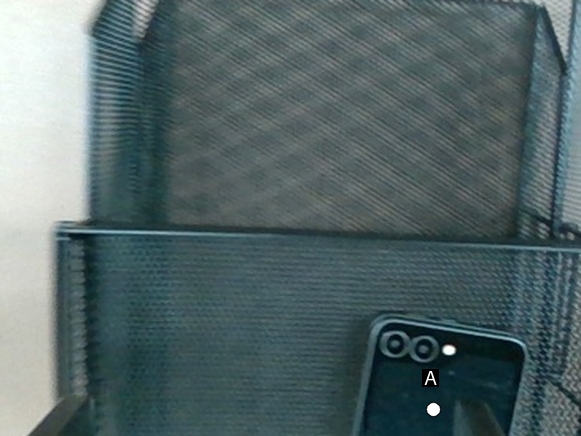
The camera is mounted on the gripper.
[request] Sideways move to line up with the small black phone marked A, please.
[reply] I'd say 63 millimeters right.
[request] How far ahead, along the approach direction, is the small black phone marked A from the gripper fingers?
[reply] Around 107 millimeters to go.
